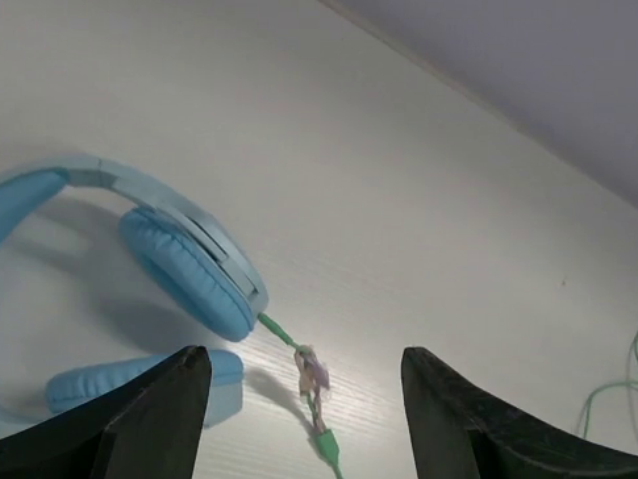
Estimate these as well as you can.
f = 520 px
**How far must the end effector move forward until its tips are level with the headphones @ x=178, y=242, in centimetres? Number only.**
14.3

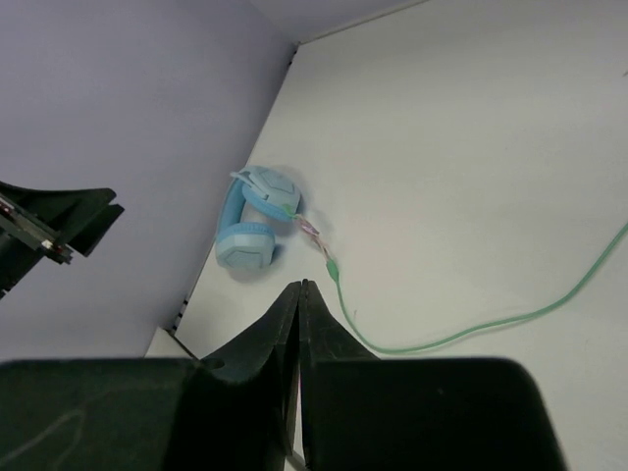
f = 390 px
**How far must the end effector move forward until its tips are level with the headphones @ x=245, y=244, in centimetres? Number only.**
28.3

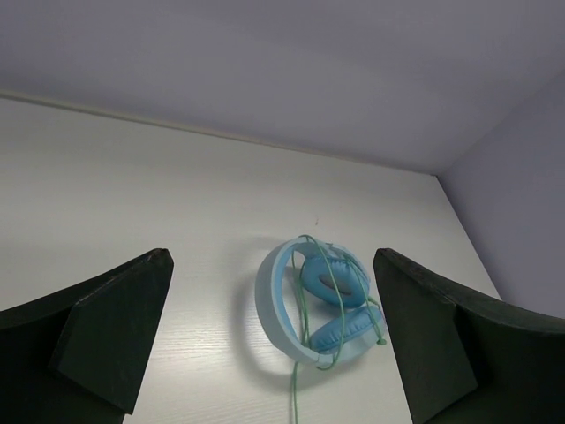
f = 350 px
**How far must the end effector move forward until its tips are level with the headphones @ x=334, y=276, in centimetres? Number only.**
17.8

